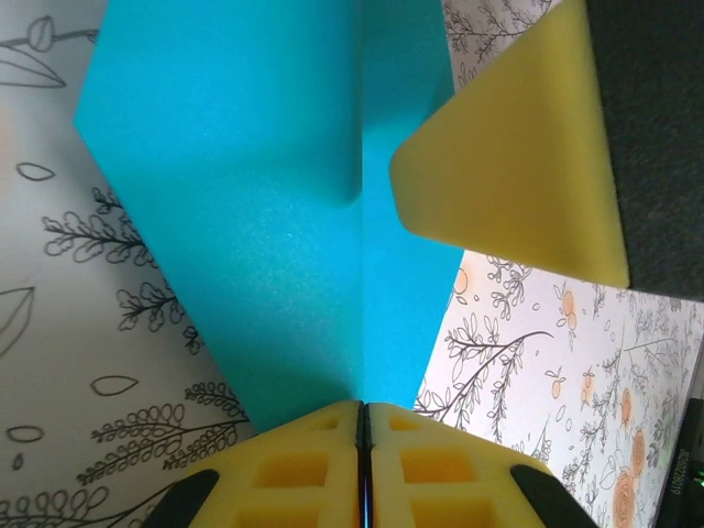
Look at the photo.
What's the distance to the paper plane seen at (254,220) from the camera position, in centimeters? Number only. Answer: 8.7
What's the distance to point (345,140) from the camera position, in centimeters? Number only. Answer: 9.7
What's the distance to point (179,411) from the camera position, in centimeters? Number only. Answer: 8.0
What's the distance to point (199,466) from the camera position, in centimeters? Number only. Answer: 6.6
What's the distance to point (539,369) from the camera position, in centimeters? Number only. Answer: 18.4
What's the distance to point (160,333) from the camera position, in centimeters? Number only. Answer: 7.9
